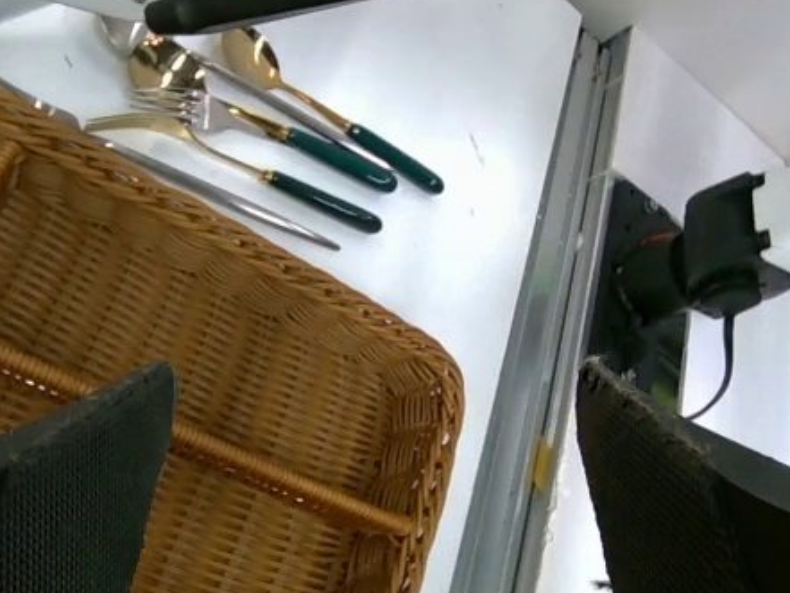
Lateral shift needed to align the end effector with the gold spoon at 249,56? Answer in m. Return JSON. Count right as positive. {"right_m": -0.091}
What is the projected distance from the fingertips to the gold spoon at 249,56 along the approach direction? Answer in m. Return JSON. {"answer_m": 0.316}
